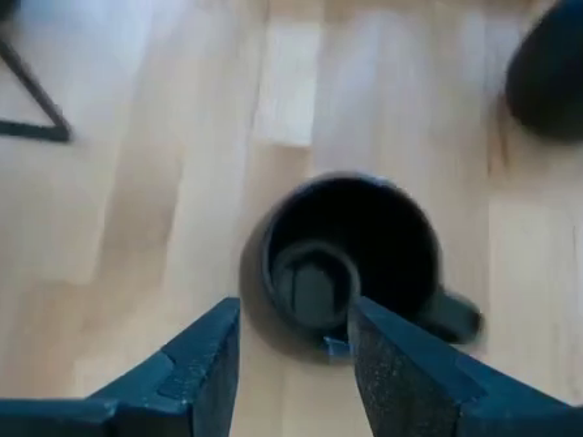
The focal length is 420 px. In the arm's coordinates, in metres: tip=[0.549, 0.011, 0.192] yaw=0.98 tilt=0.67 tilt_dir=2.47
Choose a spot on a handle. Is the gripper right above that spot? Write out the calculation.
Handle: at (449, 318)
Where the gripper would land: (252, 353)
Error right in the picture: about 0.099 m
Error up in the picture: about 0.014 m
Picture right, in the arm's axes = (cos(yaw), sin(yaw)) = (cos(0.98), sin(0.98)) = (0.557, 0.830)
Picture up, in the arm's axes = (-sin(yaw), cos(yaw)) = (-0.830, 0.557)
Move = error right * picture right + error up * picture up = 0.099 * (0.557, 0.830) + 0.014 * (-0.830, 0.557) = (0.044, 0.090) m
New position = tip + move = (0.549, 0.011) + (0.044, 0.090) = (0.593, 0.101) m
Length of the move = sqrt(0.044^2 + 0.090^2) = 0.100 m
Lined up (within 0.02 m)? 0.100 >= 0.02, so no
